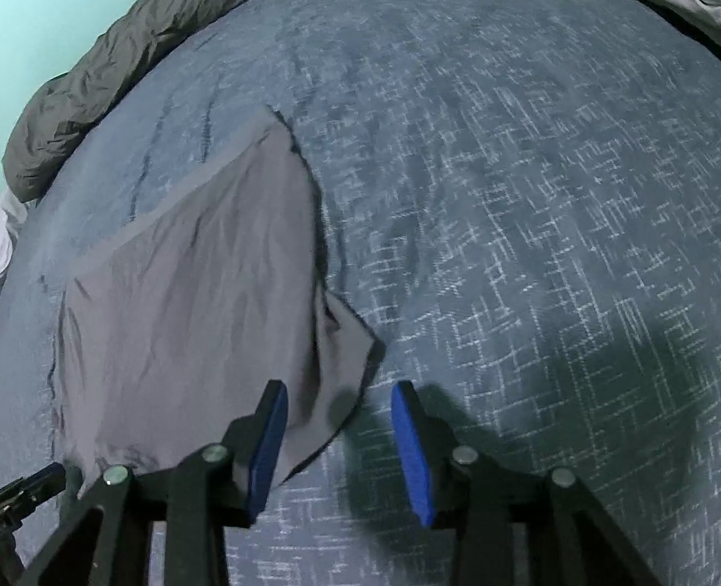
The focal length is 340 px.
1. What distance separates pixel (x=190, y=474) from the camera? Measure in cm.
about 6.3 cm
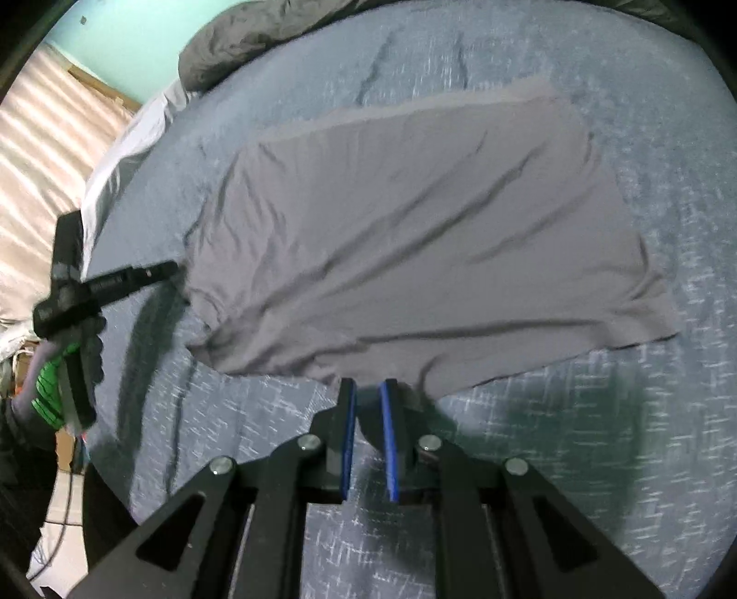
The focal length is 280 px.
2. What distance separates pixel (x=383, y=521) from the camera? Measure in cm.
about 11.8 cm
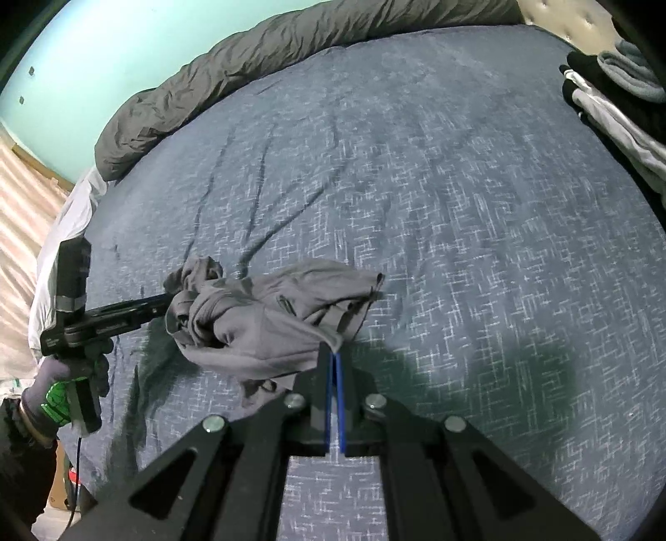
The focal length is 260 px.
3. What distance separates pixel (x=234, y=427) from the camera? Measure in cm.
about 6.8 cm
